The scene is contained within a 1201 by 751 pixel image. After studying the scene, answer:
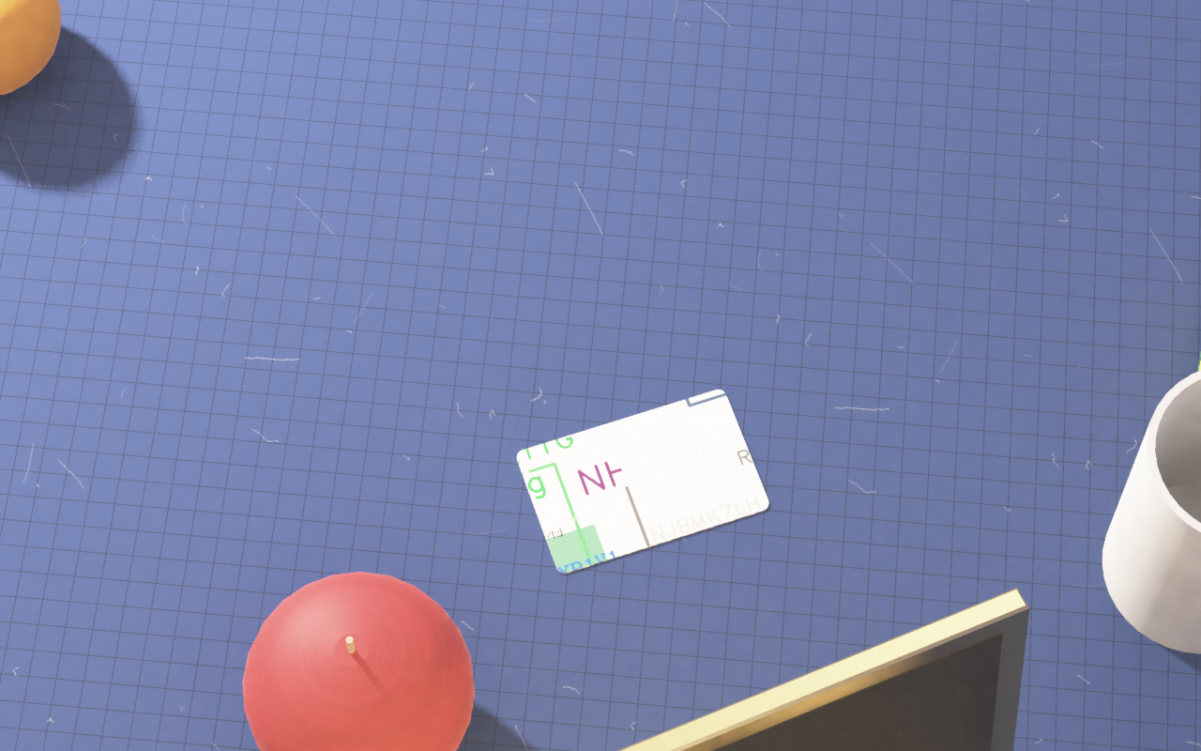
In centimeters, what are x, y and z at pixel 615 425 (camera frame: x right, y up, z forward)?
(0.6, -2.0, 119.1)

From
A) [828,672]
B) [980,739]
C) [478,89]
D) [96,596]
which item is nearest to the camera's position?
[828,672]

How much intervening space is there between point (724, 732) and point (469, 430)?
0.999ft

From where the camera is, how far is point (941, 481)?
1182mm

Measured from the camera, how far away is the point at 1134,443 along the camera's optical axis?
1.189 m

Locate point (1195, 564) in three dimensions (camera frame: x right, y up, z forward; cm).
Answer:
(21.1, -6.7, 108.2)

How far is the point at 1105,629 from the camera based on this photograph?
1155mm

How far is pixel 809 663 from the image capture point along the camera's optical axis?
1.149 meters

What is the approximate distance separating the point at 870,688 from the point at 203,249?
1.346 feet

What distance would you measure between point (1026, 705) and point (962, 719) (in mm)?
176

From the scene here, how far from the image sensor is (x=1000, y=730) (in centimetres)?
99.2

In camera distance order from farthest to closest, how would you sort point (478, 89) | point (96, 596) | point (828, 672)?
point (478, 89) > point (96, 596) > point (828, 672)

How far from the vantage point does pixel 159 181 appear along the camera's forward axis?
1239 mm

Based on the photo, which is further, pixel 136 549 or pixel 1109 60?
pixel 1109 60

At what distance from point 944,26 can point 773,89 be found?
0.078 m

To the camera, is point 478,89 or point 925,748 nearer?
point 925,748

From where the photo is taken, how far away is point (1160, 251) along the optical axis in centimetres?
122.6

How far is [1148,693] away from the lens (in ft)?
3.753

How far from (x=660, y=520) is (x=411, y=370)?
11.7cm

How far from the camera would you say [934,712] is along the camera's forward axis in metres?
0.959

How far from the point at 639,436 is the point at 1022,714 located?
18.2 cm

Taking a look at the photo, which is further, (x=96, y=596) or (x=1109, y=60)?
(x=1109, y=60)

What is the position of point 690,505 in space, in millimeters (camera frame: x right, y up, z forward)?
(34, -50, 1176)
